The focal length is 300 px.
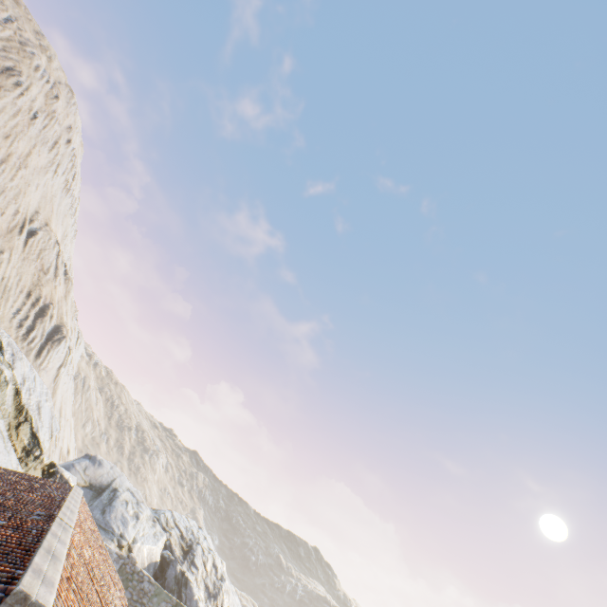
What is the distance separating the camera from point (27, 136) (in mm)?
44969

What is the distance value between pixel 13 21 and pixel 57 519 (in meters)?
73.3

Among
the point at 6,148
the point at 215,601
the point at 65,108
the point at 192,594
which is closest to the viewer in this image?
the point at 192,594

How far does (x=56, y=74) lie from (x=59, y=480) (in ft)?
247

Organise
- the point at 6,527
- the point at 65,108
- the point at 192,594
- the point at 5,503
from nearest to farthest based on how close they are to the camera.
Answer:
the point at 6,527 → the point at 5,503 → the point at 192,594 → the point at 65,108

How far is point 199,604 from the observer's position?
2084cm

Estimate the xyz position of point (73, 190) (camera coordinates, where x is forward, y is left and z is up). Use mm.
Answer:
(63219, 47908, 23608)

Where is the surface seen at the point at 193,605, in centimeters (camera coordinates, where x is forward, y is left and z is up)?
(2055, 748, -2045)

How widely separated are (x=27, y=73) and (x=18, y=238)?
28055 millimetres

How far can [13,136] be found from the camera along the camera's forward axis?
41375 millimetres

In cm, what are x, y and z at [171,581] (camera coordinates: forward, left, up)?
(2095, 913, -1922)

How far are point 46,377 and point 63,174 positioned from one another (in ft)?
136

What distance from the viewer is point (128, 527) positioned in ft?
66.4

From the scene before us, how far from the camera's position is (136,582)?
58.6 ft

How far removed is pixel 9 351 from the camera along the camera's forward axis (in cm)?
1623

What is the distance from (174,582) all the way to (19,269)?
39737 millimetres

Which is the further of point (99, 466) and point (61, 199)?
point (61, 199)

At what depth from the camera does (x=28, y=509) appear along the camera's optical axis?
263 inches

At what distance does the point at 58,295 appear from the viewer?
1806 inches

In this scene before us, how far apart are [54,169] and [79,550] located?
67723 millimetres

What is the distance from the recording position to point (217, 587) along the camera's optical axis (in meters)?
26.5

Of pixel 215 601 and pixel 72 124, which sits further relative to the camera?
pixel 72 124
